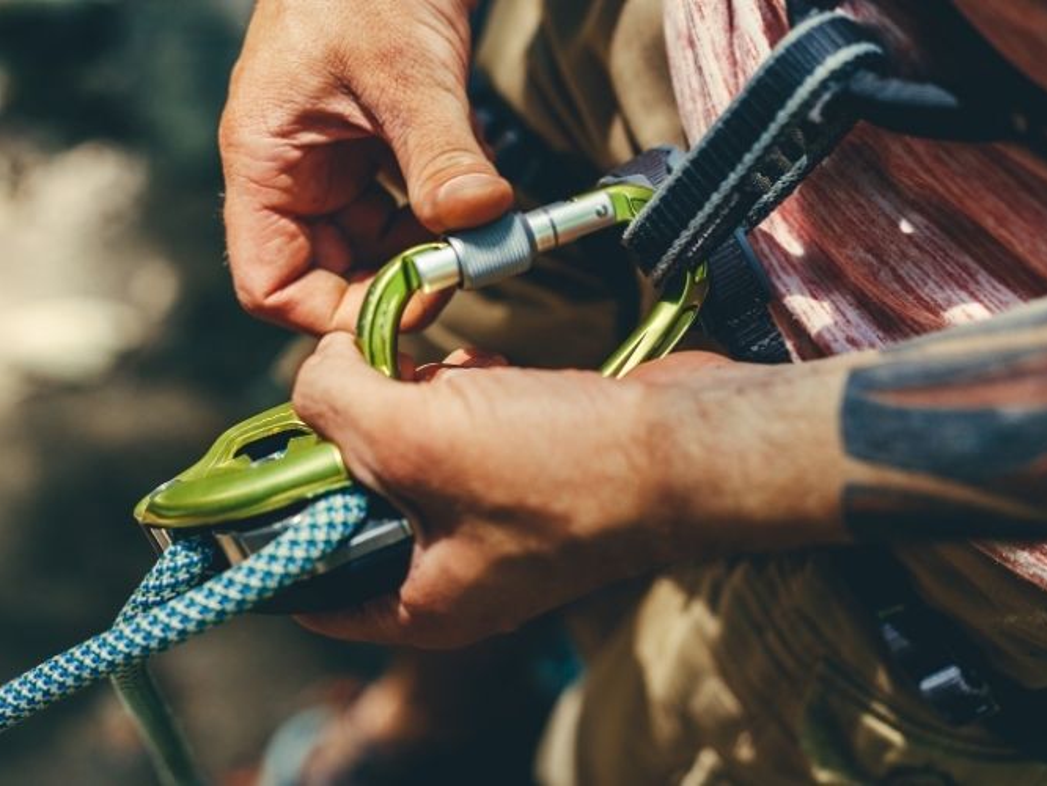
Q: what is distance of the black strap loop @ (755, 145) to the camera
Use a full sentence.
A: Relative to the camera, the black strap loop @ (755, 145) sits at a depth of 39.2 centimetres.
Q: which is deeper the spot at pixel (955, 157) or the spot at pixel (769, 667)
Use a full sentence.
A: Depth comparison of the spot at pixel (955, 157) and the spot at pixel (769, 667): the farther is the spot at pixel (769, 667).
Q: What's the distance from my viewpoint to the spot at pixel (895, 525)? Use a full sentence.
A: From the lens, the spot at pixel (895, 525) is about 35.2 centimetres away.
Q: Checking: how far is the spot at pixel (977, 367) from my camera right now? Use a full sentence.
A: Looking through the camera, the spot at pixel (977, 367) is about 34.2 centimetres away.
